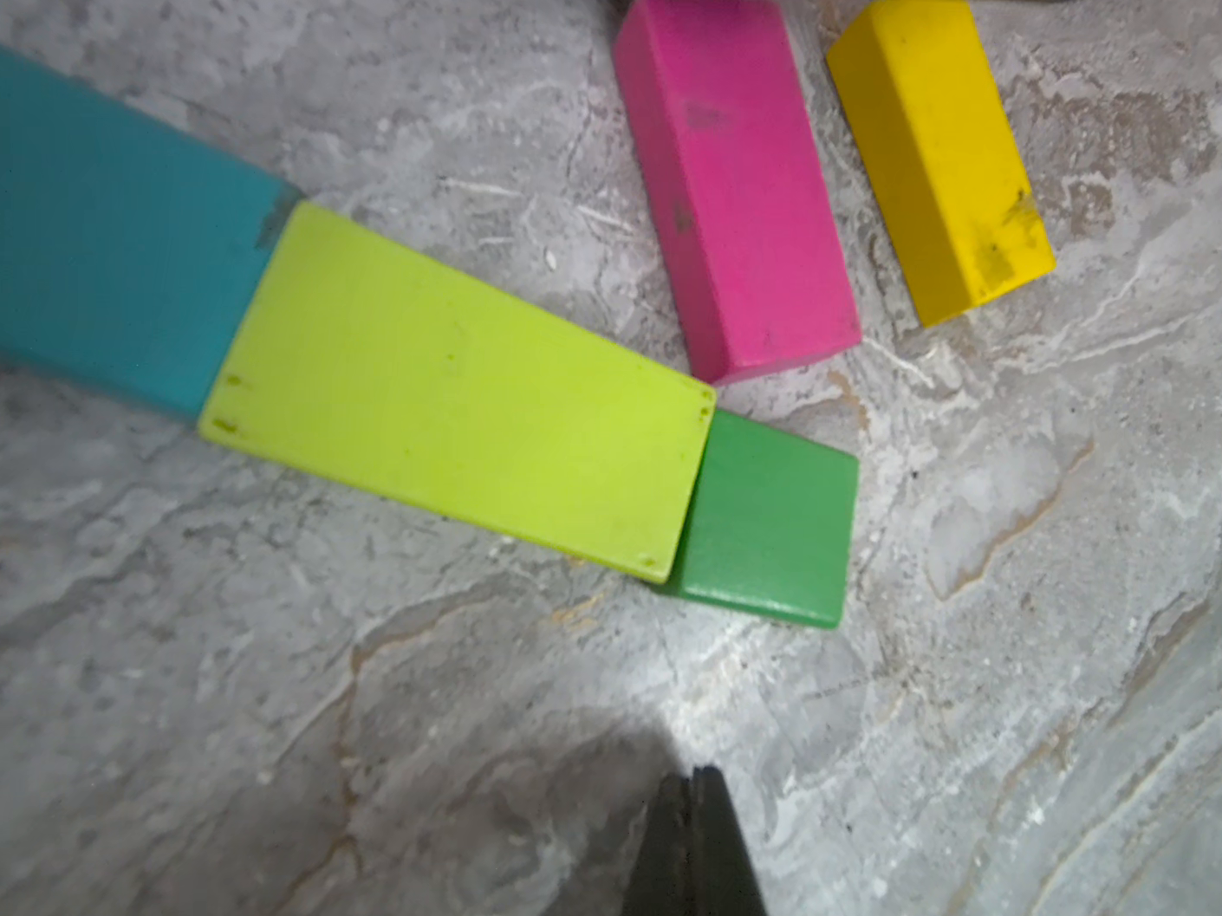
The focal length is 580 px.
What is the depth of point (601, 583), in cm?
9.5
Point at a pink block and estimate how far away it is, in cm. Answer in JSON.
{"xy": [703, 56], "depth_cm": 9.6}
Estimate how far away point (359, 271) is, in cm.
7.2
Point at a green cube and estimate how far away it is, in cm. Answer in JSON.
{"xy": [767, 529], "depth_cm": 9.2}
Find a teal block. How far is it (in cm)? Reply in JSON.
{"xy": [74, 237], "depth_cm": 6.1}
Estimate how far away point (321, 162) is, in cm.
8.4
